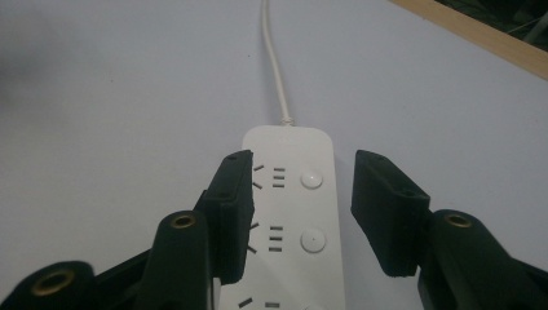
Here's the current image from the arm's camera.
I need the actual distance from the surface at [487, 72] to the surface at [118, 186], not the on-screen one. Roughly is fine.
39 centimeters

Okay, the surface at [118, 186] versus the surface at [487, 72]: which one's closer to the camera?
the surface at [118, 186]

am i right that the surface at [358, 284] is further from camera than the surface at [213, 45]
(yes/no)
no

The surface at [312, 84] is how far from the camera? Roughly is fine.
29 centimeters

the depth at the surface at [502, 208]? Roughly is fine.
22 centimeters

How far does the camera sit from the surface at [102, 45]? Roughly is fine.
32 centimeters

If I drew a straight line from the surface at [102, 45] to the surface at [312, 84], how long would it be? Roughly is fine.
24 centimeters

